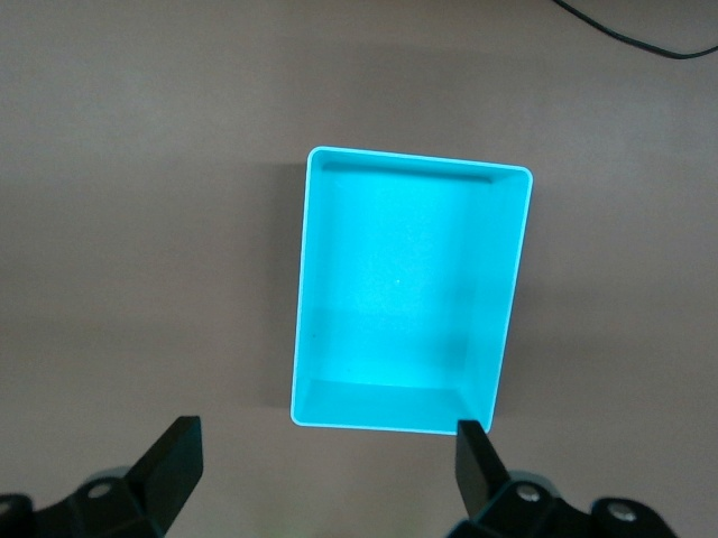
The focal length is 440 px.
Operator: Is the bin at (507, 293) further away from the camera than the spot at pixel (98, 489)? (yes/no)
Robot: yes
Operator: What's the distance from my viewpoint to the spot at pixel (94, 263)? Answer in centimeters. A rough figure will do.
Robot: It's about 56 centimeters away.
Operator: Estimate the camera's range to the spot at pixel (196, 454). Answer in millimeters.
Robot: 146 millimeters from the camera.
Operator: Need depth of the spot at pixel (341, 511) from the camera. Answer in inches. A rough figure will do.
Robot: Maybe 26 inches.
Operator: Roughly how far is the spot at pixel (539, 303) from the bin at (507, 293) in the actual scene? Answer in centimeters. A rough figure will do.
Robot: Somewhere around 13 centimeters.
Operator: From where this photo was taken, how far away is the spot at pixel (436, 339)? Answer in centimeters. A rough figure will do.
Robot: It's 60 centimeters away.
